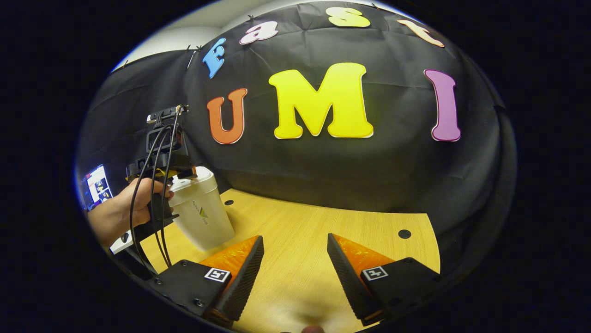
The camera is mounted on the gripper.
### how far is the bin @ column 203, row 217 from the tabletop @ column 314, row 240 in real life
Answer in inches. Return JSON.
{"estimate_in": 14}

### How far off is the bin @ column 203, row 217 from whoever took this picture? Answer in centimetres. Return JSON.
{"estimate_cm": 36}

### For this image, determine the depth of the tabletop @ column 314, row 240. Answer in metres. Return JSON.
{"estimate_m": 0.44}

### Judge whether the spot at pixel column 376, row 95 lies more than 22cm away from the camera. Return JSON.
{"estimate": true}

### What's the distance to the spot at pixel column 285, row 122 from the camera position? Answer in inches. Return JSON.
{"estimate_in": 20}

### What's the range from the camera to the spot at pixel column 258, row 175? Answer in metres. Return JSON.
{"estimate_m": 0.65}

